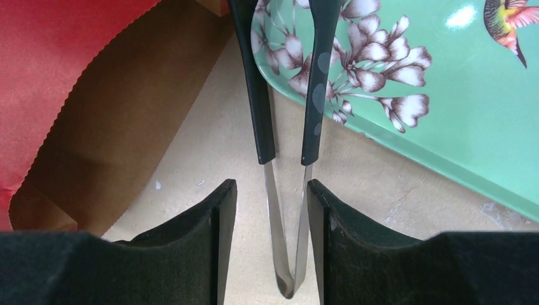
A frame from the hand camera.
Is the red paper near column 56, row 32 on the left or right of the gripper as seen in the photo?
left
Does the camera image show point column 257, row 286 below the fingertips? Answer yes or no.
yes
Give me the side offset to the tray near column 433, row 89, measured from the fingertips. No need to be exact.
11 cm right
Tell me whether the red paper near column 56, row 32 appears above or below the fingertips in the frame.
above
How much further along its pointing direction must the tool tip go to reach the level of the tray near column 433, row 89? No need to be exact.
around 7 cm
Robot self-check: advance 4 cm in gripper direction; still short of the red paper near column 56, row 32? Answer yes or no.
no
